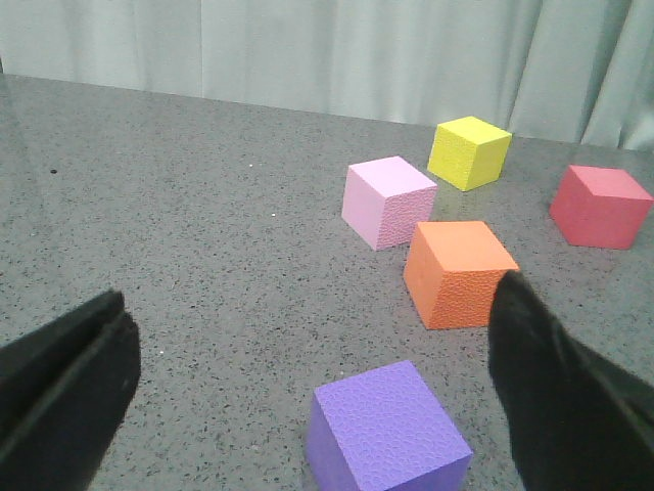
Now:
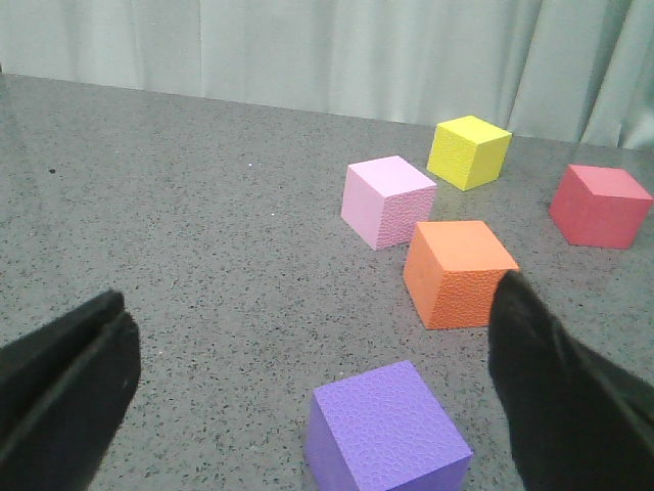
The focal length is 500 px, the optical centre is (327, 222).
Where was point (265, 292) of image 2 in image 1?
[265, 292]
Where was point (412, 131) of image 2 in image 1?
[412, 132]
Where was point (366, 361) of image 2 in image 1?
[366, 361]
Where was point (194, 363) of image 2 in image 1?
[195, 363]
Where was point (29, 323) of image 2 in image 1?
[30, 323]
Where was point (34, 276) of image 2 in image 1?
[35, 276]
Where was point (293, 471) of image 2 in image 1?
[294, 470]
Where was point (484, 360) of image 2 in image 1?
[485, 360]
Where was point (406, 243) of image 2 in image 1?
[406, 244]
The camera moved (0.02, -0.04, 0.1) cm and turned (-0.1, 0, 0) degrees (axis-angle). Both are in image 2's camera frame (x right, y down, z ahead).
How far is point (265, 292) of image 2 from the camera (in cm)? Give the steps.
Match in image 1: (265, 292)
Lens distortion: small
Corrected for the turn = (265, 292) rotated by (0.1, 0, 0) degrees = (265, 291)
Parallax in y = 291 - 292 = -1 px, too small to triangulate
Estimated depth ≈ 40.5 cm
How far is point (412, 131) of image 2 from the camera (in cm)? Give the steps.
Match in image 1: (412, 132)
Lens distortion: small
Corrected for the turn = (412, 132) rotated by (0.1, 0, 0) degrees = (412, 131)
Parallax in x = 412 - 412 = 0 px, too small to triangulate
Estimated depth ≈ 70.5 cm
